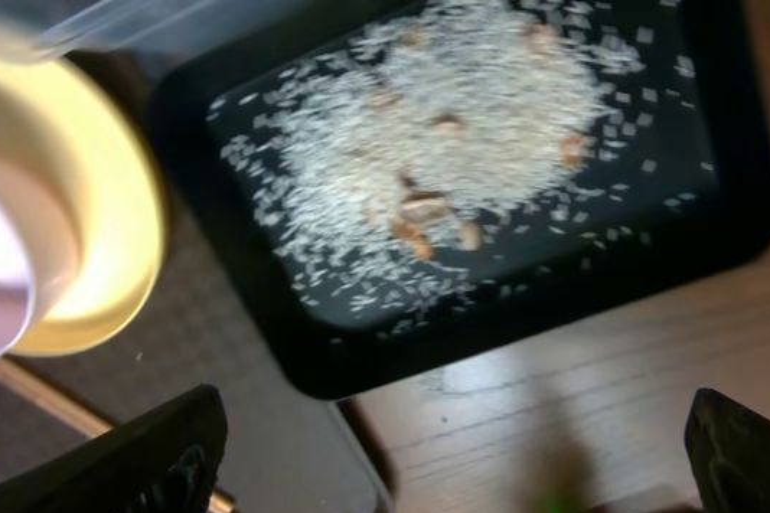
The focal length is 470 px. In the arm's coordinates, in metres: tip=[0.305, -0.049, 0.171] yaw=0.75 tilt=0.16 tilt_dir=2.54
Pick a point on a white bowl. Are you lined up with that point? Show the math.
White bowl: at (36, 244)
Going straight down, the gripper lands at: (463, 233)
Gap right in the image ~ -0.222 m
Gap up in the image ~ 0.001 m
Image right, in the arm's axes = (cos(yaw), sin(yaw)) = (cos(0.75), sin(0.75)) = (0.732, 0.682)
Image up, in the arm's axes = (-sin(yaw), cos(yaw)) = (-0.682, 0.732)
Move = gap right * image right + gap up * image up = -0.222 * (0.732, 0.682) + 0.001 * (-0.682, 0.732) = (-0.163, -0.151) m
Target = tip + move = (0.305, -0.049) + (-0.163, -0.151) = (0.142, -0.200) m
Distance to move = sqrt((-0.163)**2 + (-0.151)**2) = 0.222 m
Lined up (within 0.02 m)? 0.222 >= 0.02, so no
